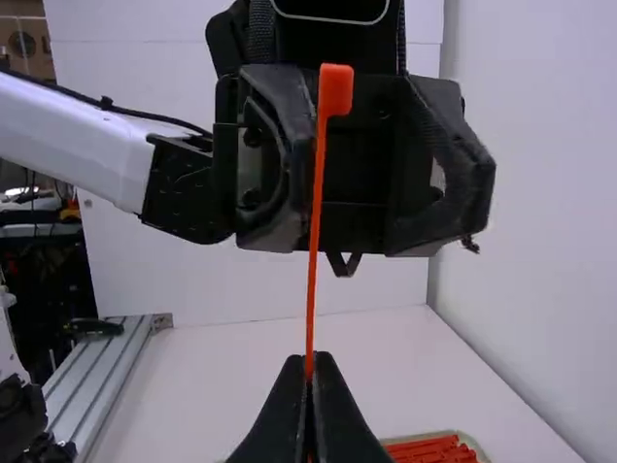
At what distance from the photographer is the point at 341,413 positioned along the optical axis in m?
0.063

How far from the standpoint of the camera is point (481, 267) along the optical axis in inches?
30.16

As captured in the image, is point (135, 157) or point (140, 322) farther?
point (140, 322)

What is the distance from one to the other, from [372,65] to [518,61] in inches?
24.63

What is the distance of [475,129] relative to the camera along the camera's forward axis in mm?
763

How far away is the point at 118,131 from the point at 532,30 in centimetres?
65.9

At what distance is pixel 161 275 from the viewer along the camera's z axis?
84.2cm

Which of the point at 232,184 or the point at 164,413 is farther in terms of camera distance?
the point at 164,413

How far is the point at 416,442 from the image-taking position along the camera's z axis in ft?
1.725

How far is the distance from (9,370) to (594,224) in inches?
27.51

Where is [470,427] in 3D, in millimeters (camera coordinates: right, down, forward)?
(243, 294, 562)

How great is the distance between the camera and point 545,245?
1.956 ft

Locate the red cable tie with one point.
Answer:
(314, 242)

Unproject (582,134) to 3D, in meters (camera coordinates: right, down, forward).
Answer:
(0.381, -0.135, 0.524)

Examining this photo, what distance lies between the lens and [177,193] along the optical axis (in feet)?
0.757

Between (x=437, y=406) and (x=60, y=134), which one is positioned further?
(x=437, y=406)

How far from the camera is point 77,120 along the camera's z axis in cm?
23.9

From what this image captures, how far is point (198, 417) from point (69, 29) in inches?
28.52
